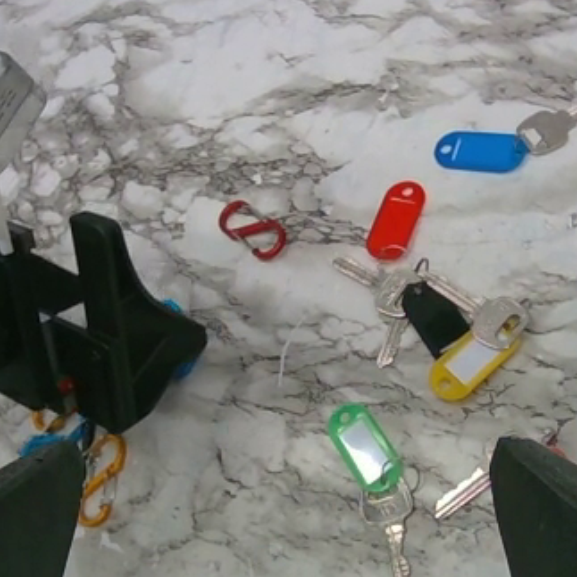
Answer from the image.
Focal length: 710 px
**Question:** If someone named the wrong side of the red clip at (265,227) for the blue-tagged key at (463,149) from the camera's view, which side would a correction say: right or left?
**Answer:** right

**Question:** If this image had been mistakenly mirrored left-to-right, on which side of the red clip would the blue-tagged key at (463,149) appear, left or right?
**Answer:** left

